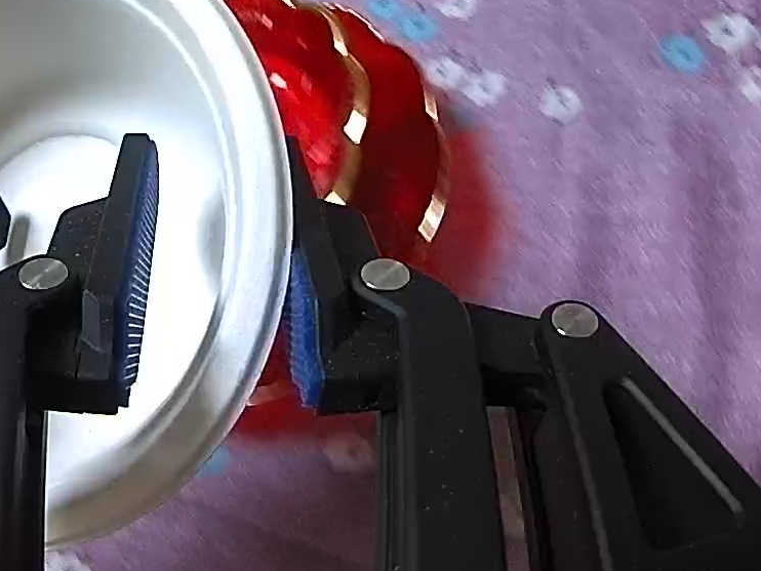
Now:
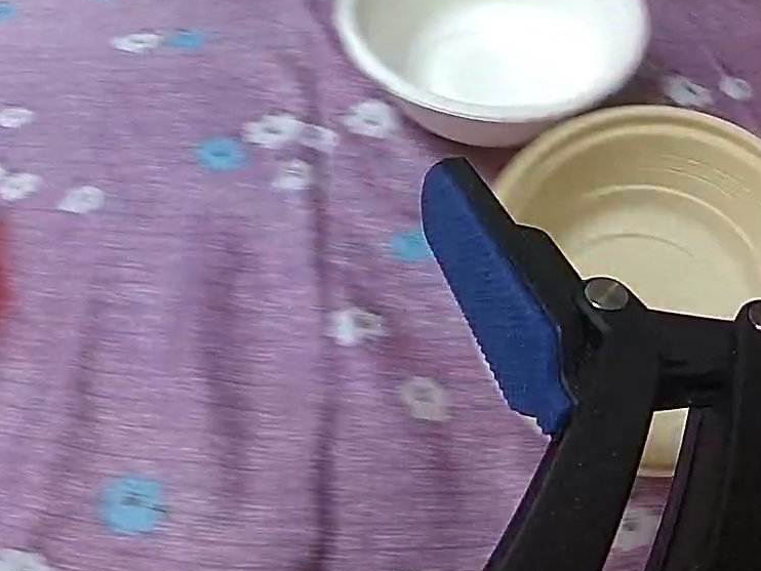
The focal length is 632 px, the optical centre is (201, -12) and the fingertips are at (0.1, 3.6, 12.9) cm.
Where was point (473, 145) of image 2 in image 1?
out of view
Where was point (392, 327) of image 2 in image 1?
out of view
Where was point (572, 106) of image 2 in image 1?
out of view
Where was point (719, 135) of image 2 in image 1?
out of view
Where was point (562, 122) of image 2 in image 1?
out of view
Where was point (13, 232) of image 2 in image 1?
[494, 139]
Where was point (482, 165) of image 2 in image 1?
out of view
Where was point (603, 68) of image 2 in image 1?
out of view
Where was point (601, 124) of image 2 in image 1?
out of view
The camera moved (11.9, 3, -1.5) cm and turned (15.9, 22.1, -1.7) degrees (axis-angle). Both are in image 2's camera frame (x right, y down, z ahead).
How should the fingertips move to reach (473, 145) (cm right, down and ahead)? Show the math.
Same point in image 1: out of view, so can't triangulate
Depth ≈ 25.6 cm
Right of the camera ≈ 12.1 cm
Down from the camera ≈ 7.0 cm
Offset = (right, down, depth) - fingertips = (12.1, 7.0, 25.6) - (0.1, 3.6, 12.9) = (12.0, 3.4, 12.7) cm
Would the fingertips close on that exact spot? no
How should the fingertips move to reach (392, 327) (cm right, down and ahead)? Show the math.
Same point in image 1: out of view, so can't triangulate
Depth ≈ 20.4 cm
Right of the camera ≈ 7.1 cm
Down from the camera ≈ 12.7 cm
Offset = (right, down, depth) - fingertips = (7.1, 12.7, 20.4) - (0.1, 3.6, 12.9) = (7.0, 9.1, 7.5) cm
Would the fingertips close on that exact spot? no
